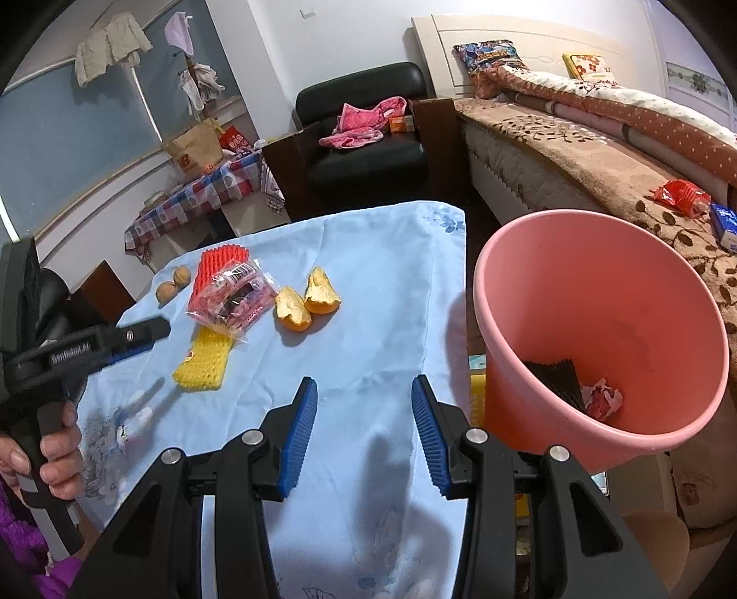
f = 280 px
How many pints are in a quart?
There are two pints in a quart.
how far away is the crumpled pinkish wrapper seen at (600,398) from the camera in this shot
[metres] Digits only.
0.23
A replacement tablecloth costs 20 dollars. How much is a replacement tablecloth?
A replacement tablecloth costs 20 dollars.
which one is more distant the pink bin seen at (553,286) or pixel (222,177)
pixel (222,177)
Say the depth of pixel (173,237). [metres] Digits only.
1.56
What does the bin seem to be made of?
Smooth plastic
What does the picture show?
A black gripper is in front of a cloth-covered table with scraps on it, beside a bin and a bed in a lived-in room.
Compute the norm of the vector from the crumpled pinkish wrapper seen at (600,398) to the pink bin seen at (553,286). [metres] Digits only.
0.14
